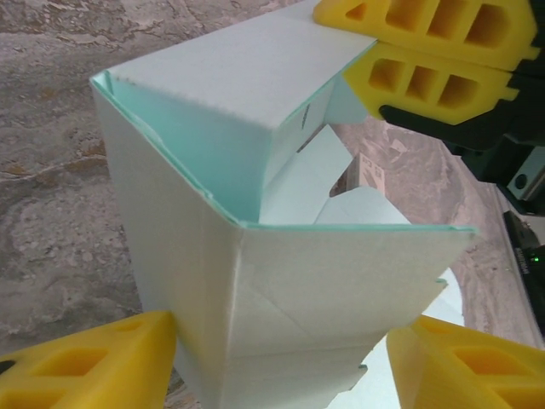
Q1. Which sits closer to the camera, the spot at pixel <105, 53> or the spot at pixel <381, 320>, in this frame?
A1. The spot at pixel <381, 320>.

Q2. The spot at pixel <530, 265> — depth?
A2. 41.5 cm.

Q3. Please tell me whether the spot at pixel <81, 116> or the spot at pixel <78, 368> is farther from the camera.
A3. The spot at pixel <81, 116>.

